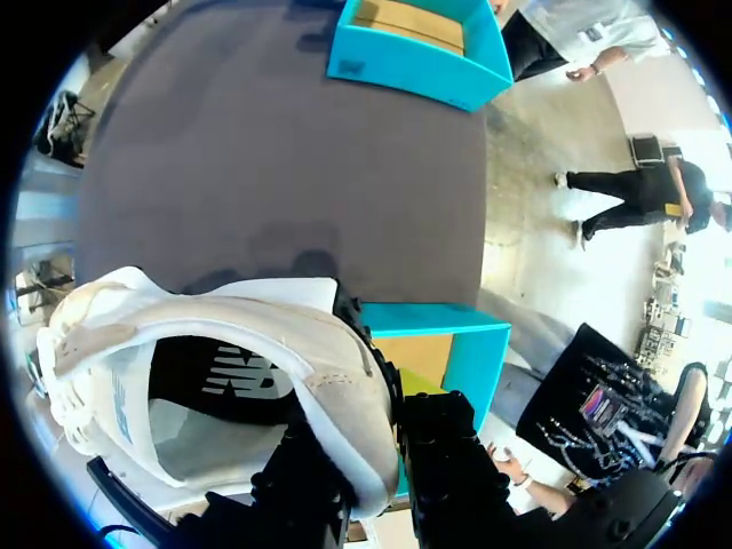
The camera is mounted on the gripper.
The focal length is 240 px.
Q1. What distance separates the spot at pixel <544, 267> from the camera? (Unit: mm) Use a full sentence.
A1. The spot at pixel <544, 267> sits 1577 mm from the camera.

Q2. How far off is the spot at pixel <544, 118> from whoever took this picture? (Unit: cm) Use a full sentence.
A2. In this image, the depth of the spot at pixel <544, 118> is roughly 140.8 cm.

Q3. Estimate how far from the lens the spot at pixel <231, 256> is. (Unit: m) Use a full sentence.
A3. From the lens, the spot at pixel <231, 256> is about 0.327 m away.

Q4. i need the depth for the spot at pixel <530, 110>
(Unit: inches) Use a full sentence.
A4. The range from the camera to the spot at pixel <530, 110> is 53.1 in.

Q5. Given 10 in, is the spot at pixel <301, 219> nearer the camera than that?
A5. Nope

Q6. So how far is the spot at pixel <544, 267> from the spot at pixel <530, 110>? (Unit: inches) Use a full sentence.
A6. The real-world distance between the spot at pixel <544, 267> and the spot at pixel <530, 110> is approximately 52.9 in.

